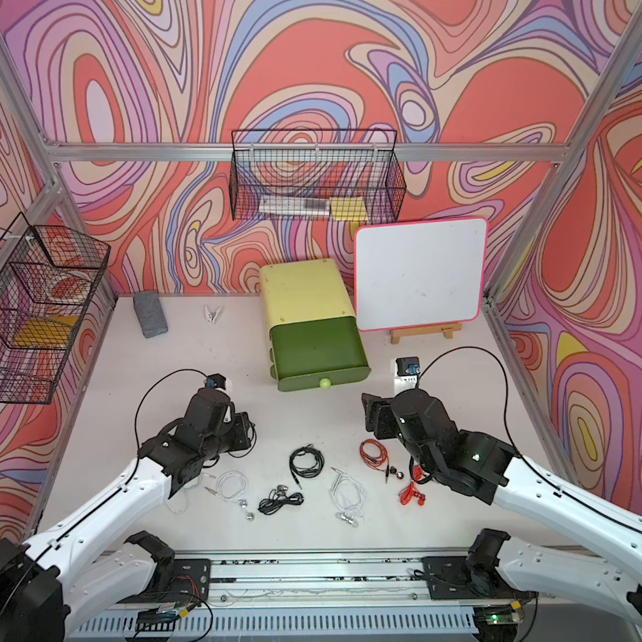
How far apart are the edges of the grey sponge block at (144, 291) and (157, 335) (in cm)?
15.8
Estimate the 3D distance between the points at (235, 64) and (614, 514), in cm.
94.6
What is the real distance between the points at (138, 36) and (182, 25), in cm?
8.8
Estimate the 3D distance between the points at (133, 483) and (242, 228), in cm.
74.7
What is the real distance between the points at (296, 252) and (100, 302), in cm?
61.4
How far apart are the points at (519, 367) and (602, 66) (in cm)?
70.2
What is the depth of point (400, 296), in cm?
104.3
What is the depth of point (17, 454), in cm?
84.6
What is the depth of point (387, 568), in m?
0.779
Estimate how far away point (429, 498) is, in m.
0.850
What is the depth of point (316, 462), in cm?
88.7
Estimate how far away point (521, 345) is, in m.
1.122
